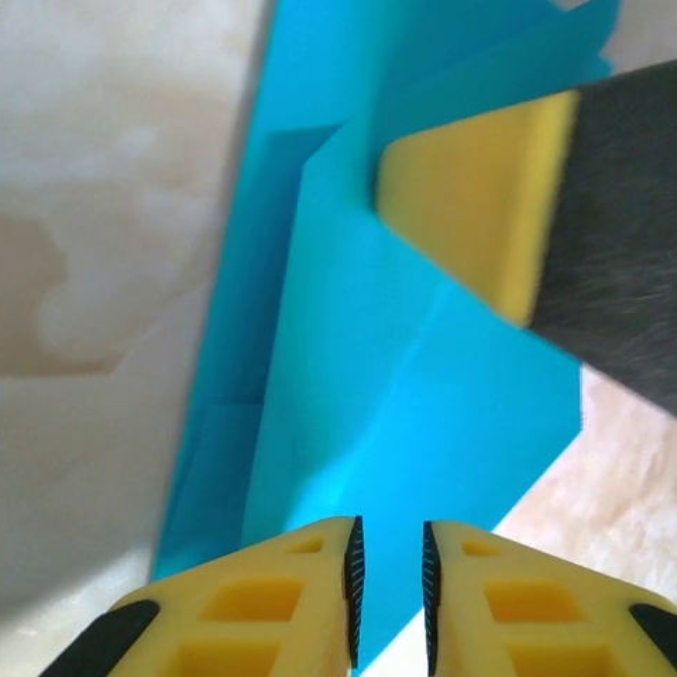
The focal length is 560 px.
Laterally, the paper at pixel (371, 367) lies away from the gripper tips by 5 mm to the left.
The remaining forward travel before the fingers are even with the paper at pixel (371, 367) is 38 mm.
Looking through the wrist camera, the vertical separation between the gripper's forward line and the paper at pixel (371, 367) is 14 mm up.
